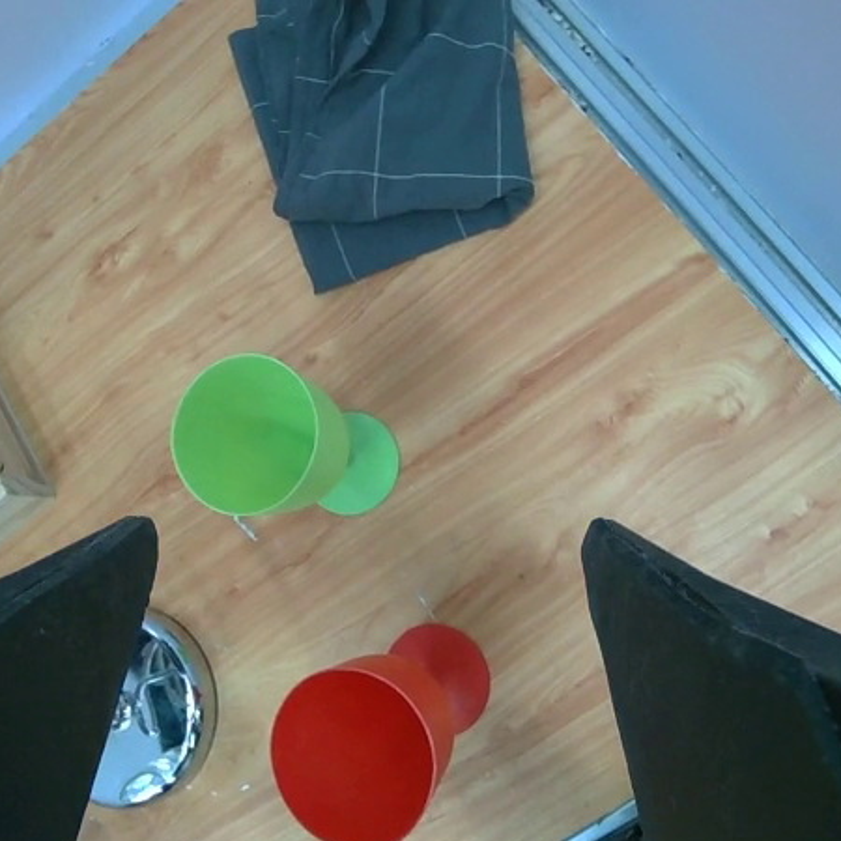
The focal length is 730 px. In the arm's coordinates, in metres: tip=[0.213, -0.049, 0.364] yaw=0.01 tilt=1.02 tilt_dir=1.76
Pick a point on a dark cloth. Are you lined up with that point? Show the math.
Dark cloth: pixel (385, 101)
Where the gripper would land if lowered straight down: (533, 540)
Error right in the picture: about -0.088 m
Error up in the picture: about 0.298 m
Picture right, in the arm's axes = (cos(yaw), sin(yaw)) = (cos(0.01), sin(0.01)) = (1.000, 0.010)
Picture up, in the arm's axes = (-sin(yaw), cos(yaw)) = (-0.010, 1.000)
Move = error right * picture right + error up * picture up = -0.088 * (1.000, 0.010) + 0.298 * (-0.010, 1.000) = (-0.091, 0.297) m
New position = tip + move = (0.213, -0.049) + (-0.091, 0.297) = (0.122, 0.248) m
Distance to move = sqrt((-0.091)^2 + 0.297^2) = 0.311 m
Lined up (within 0.02 m)? 0.311 >= 0.02, so no
